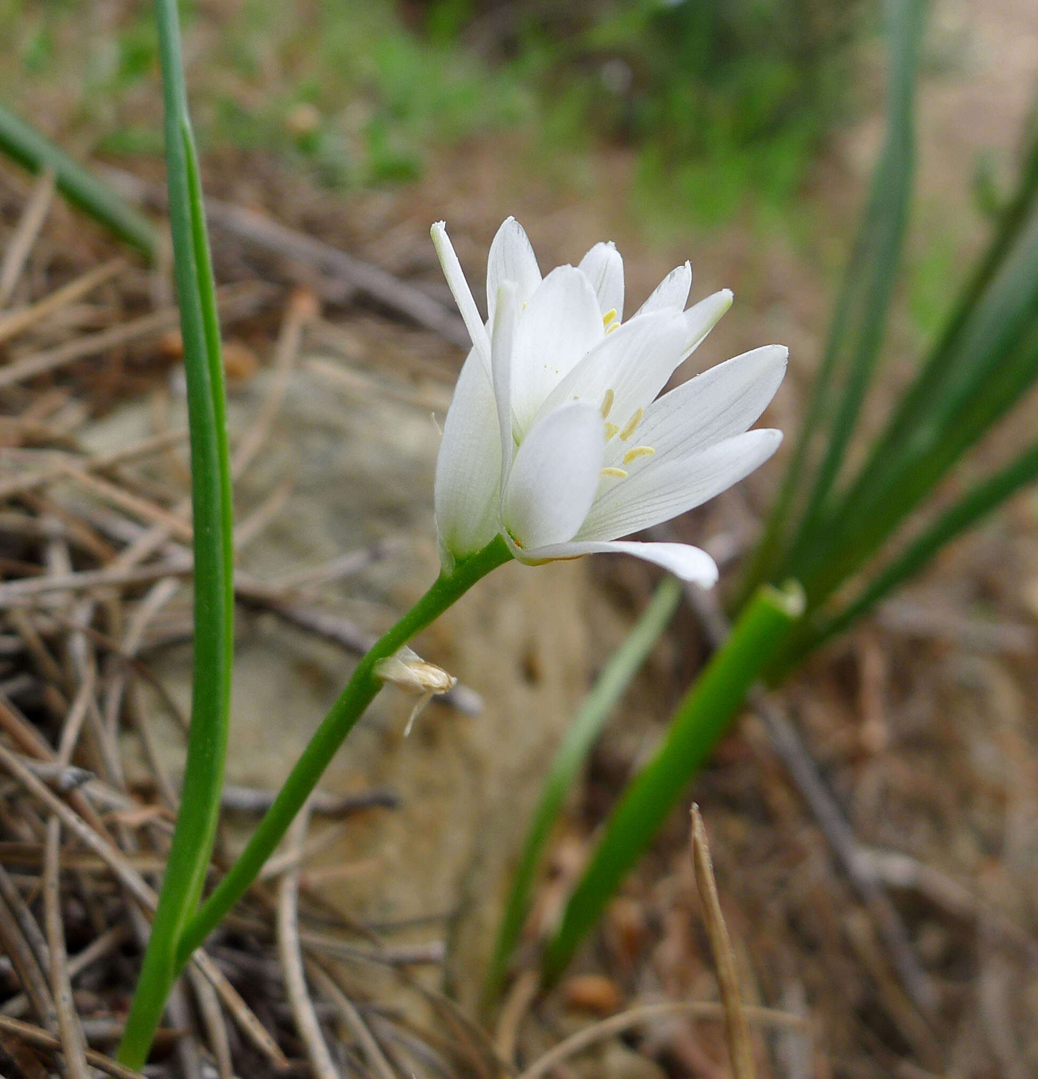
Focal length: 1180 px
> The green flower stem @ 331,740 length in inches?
around 1.6 inches
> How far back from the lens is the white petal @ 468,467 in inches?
around 3.5 inches
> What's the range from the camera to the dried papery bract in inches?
around 3.3 inches
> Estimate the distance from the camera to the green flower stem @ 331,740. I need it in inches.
around 3.5 inches
